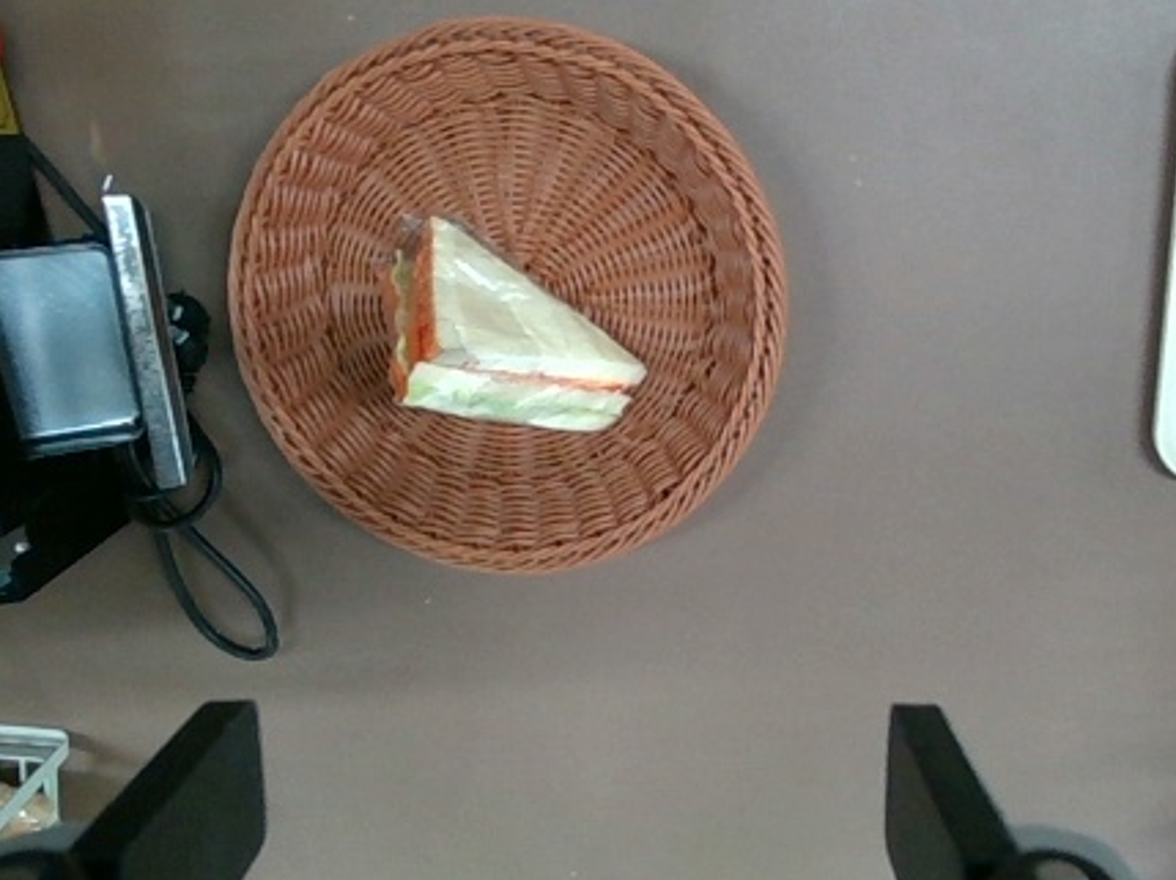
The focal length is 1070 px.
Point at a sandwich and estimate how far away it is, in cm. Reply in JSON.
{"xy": [486, 349], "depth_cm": 49.8}
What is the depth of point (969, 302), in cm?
60.7
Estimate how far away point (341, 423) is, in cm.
59.5
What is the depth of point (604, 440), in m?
0.615
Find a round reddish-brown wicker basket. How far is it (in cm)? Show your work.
Pixel: (541, 135)
Opposite edges: (231, 296), (785, 296)
Apparent span = 785 - 231 = 554 px
True span ≈ 28.9 cm
Distance from the camera = focal length · true span / apparent span = 1070 · 28.9 / 554 = 55.8 cm
